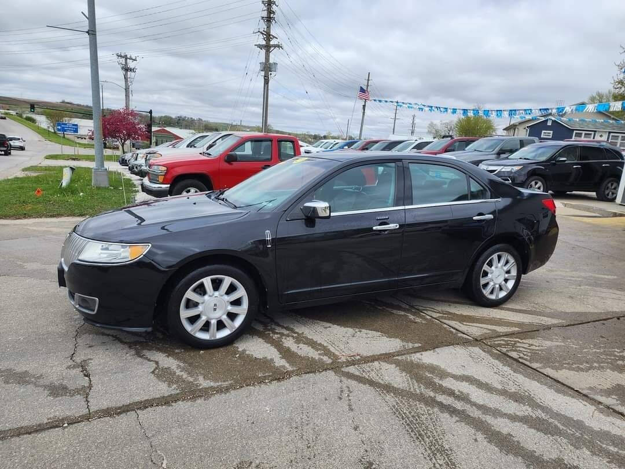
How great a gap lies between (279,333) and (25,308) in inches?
95.6

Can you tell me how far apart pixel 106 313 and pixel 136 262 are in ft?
1.48

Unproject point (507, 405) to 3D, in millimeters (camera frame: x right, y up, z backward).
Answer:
(1286, -1122, -2967)

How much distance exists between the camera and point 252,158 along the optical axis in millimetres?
9969

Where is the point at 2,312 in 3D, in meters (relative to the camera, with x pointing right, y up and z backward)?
(-2.82, -0.71, -4.09)

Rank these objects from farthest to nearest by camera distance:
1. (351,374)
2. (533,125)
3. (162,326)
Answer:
(533,125) > (162,326) > (351,374)

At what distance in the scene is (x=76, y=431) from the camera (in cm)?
254

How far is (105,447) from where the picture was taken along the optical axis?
242 centimetres

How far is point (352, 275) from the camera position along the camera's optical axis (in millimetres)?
3936

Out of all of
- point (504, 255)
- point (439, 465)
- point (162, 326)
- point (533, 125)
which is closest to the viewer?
point (439, 465)

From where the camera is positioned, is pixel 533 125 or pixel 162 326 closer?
pixel 162 326

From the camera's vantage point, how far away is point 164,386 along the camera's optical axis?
302 cm

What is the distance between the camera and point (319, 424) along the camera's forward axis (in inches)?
107

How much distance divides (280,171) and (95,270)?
207 centimetres

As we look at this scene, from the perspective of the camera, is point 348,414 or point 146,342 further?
point 146,342

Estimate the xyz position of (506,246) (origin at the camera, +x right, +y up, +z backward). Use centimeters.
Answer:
(200, -12, -466)

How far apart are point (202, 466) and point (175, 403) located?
596mm

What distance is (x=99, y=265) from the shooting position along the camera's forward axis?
3.26 m

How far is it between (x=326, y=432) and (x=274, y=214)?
1.72m

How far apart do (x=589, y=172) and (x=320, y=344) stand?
1263 cm

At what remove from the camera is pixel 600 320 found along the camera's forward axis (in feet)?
14.8

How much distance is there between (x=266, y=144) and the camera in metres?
10.1
